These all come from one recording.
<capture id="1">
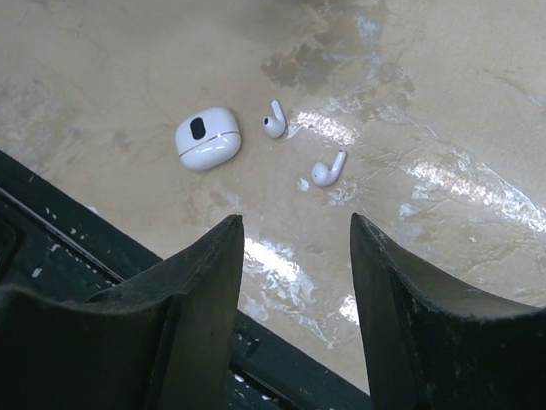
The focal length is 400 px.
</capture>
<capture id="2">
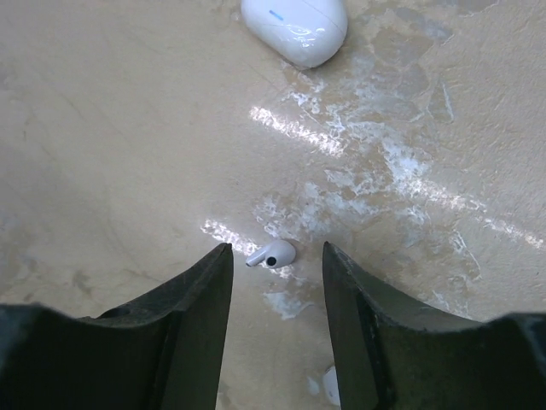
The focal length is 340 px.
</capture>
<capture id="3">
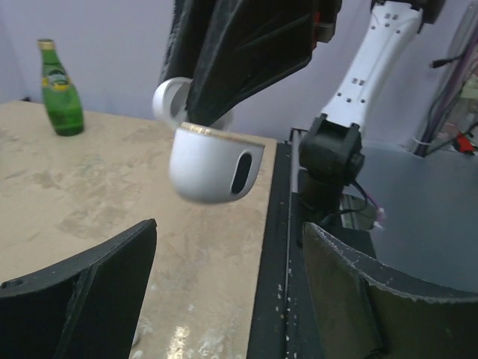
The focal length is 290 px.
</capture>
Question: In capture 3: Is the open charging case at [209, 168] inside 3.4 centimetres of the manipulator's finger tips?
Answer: no

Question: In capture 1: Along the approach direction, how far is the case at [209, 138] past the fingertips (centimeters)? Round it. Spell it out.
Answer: thirteen centimetres

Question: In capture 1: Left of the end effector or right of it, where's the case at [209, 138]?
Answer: left

